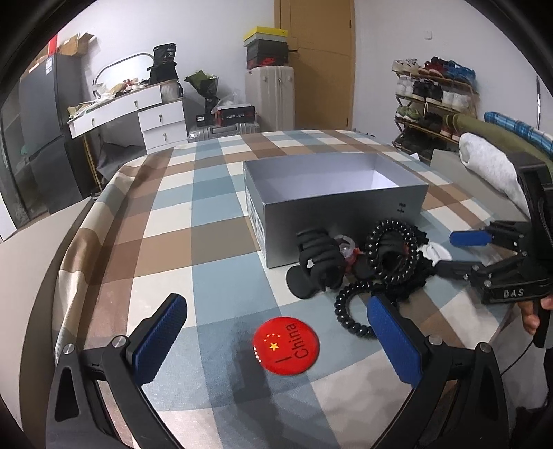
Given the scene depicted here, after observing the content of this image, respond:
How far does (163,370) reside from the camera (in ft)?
0.356

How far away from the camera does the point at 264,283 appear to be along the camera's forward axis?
0.171 meters

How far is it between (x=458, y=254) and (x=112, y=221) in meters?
0.459

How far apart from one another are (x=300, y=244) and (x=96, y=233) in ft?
0.774

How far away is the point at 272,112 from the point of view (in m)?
1.362

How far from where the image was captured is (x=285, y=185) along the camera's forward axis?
0.243m

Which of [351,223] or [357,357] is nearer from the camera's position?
[357,357]

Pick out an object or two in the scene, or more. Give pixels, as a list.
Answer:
- thin black cable [519,357]

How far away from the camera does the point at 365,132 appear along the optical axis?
1.956 metres

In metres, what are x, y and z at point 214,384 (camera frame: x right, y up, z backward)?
(-0.039, -0.093, -0.105)

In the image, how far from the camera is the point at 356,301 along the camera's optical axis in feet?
0.505

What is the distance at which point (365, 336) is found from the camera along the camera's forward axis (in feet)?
0.423

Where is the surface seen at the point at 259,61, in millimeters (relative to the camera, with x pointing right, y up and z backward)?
(-127, 1292, -1178)

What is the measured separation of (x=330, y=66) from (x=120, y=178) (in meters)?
2.256

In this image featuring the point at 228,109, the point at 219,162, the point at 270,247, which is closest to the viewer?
the point at 270,247

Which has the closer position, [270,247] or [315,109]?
[270,247]

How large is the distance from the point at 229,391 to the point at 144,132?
1644 millimetres

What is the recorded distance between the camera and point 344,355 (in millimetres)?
120
